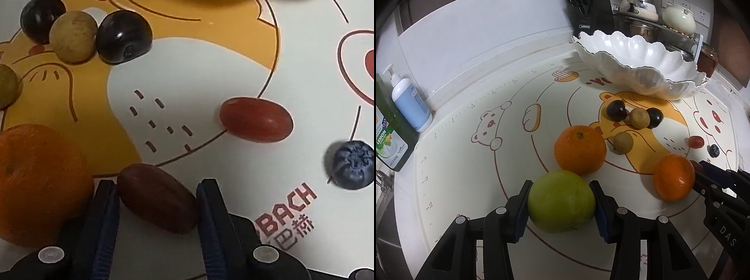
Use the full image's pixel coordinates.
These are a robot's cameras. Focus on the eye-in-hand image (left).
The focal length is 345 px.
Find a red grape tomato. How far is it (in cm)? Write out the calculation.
Position in the image: (257, 119)
Opposite edges: (218, 114), (293, 126)
Apparent size = √((293 - 218)² + (126 - 114)²) = 76 px
Physical size ≈ 3.2 cm
Depth = focal length · physical size / apparent size = 345 · 3.2 / 76 = 14.5 cm
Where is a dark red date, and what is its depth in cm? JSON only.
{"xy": [158, 198], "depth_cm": 11.4}
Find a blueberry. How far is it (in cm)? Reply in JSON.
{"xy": [352, 157], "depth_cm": 12.0}
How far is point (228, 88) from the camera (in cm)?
16.2
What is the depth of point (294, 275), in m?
0.066
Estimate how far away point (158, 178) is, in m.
0.120
